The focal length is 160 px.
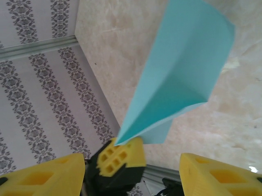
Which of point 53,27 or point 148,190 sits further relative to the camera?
point 148,190

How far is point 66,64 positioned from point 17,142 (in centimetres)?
40.0

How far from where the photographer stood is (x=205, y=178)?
6.3 cm

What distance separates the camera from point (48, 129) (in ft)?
2.245

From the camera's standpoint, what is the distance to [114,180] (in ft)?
0.609

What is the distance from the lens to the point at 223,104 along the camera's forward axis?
0.967 ft

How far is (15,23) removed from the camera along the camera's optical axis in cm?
57.8

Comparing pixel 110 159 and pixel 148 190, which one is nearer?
pixel 110 159

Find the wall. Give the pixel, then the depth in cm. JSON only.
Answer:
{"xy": [37, 81], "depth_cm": 71.2}

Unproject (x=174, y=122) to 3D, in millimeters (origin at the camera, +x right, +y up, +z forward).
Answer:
(116, -61, 429)

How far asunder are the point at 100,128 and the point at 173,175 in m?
0.391

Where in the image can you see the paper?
(184,69)

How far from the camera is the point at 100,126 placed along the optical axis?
77.5cm

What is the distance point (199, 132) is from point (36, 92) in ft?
2.196

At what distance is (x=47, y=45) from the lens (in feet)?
2.465

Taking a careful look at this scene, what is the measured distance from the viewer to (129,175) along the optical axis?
190 mm

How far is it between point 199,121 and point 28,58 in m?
0.754

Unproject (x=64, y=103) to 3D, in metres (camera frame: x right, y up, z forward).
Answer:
(-0.304, -0.019, 0.736)

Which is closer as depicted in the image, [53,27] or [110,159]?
[110,159]
